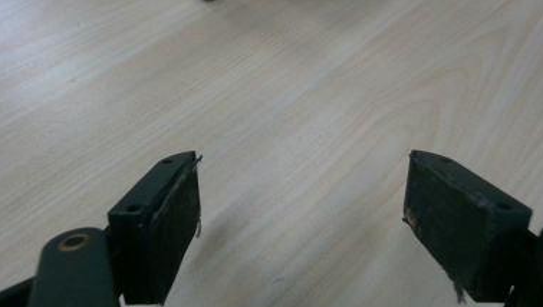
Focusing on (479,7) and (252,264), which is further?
(479,7)

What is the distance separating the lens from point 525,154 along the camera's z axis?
13.3cm

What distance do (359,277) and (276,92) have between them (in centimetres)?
8.9

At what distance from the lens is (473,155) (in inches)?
5.24

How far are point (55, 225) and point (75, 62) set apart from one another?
3.50 inches

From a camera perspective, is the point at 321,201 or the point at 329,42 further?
the point at 329,42

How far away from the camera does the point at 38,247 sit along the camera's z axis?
115 mm

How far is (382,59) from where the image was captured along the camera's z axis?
162mm

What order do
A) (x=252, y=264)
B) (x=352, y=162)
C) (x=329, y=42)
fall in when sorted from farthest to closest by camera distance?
(x=329, y=42), (x=352, y=162), (x=252, y=264)

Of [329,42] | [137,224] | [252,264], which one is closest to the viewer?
[137,224]

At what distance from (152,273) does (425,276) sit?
9.2cm

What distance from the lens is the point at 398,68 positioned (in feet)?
0.52

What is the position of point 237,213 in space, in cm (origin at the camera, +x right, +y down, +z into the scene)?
(-1.3, 2.3, 12.1)

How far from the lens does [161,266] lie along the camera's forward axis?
2.76 inches

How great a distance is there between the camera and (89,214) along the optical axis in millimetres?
121

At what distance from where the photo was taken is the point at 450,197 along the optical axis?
74 mm

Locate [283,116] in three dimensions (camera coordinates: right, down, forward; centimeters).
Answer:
(0.6, -1.7, 14.4)

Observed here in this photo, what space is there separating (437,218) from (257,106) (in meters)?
0.09

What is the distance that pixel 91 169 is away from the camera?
0.428 feet

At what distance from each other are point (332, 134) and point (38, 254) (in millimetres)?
122

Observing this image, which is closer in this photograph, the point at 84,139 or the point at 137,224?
the point at 137,224

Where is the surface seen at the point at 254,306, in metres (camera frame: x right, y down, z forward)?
(-0.005, 0.051, 0.105)

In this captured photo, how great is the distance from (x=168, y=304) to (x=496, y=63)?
191 millimetres
